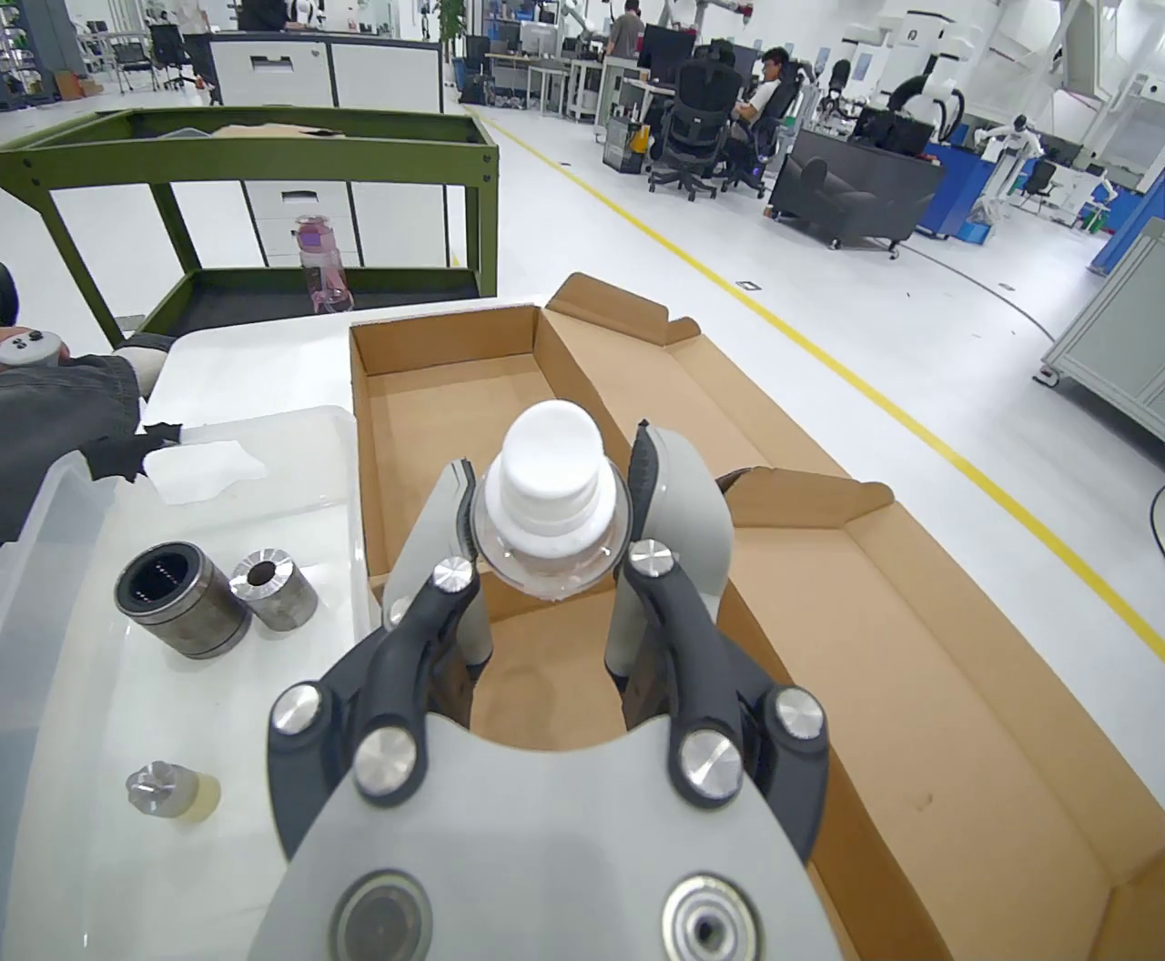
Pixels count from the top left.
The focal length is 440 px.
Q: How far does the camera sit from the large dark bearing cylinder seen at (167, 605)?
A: 0.242 metres
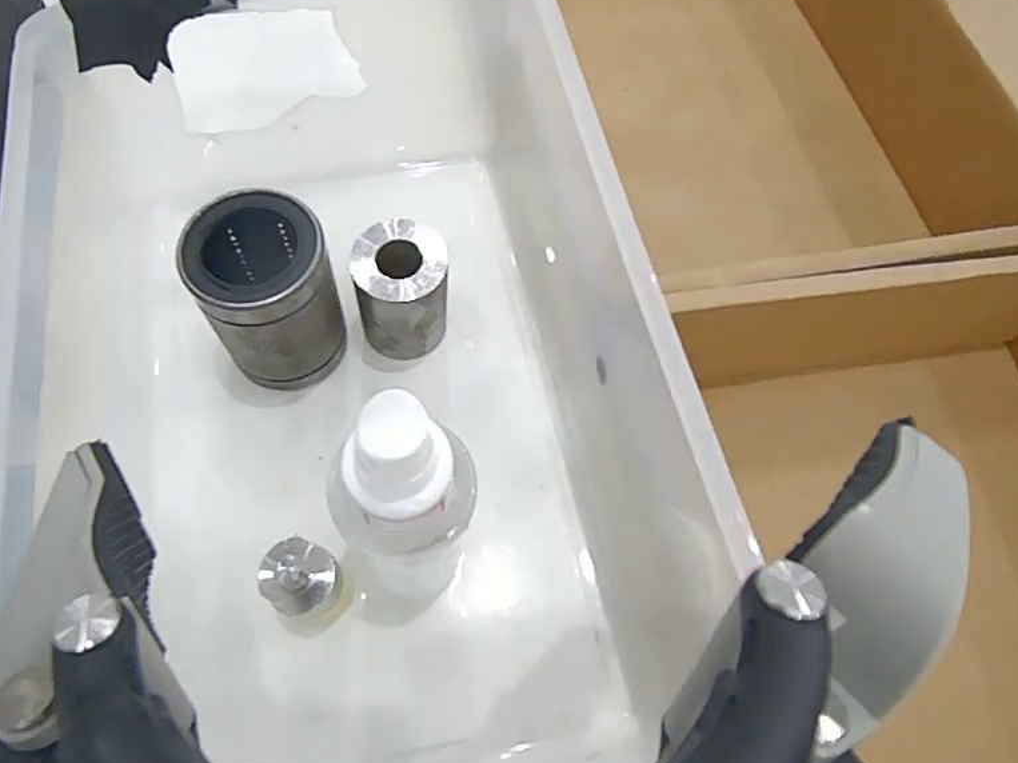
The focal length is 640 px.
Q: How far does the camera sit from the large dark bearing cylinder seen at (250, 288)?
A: 0.219 metres
